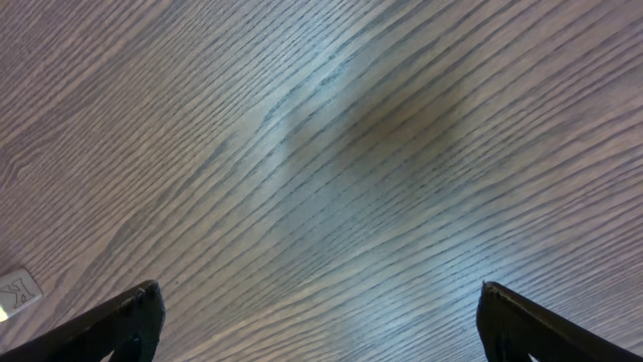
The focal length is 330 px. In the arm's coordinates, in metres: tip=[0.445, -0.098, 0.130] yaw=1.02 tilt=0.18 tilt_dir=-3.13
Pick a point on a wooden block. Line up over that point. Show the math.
Wooden block: at (21, 293)
Spot straight below the gripper: (338, 176)
Gap right in the picture ≈ -0.262 m
Gap up in the picture ≈ -0.108 m
Picture right, in the arm's axes = (cos(yaw), sin(yaw)) = (cos(1.02), sin(1.02)) = (0.523, 0.852)
Picture up, in the arm's axes = (-sin(yaw), cos(yaw)) = (-0.852, 0.523)
Move = gap right · picture right + gap up · picture up = -0.262 · (0.523, 0.852) + (-0.108) · (-0.852, 0.523) = (-0.045, -0.280) m
Goal = tip + move = (0.445, -0.098) + (-0.045, -0.280) = (0.400, -0.378) m
Distance to move = √((-0.045)² + (-0.280)²) = 0.284 m
Lined up before the move (within 0.02 m)? 0.284 ≥ 0.02, so no
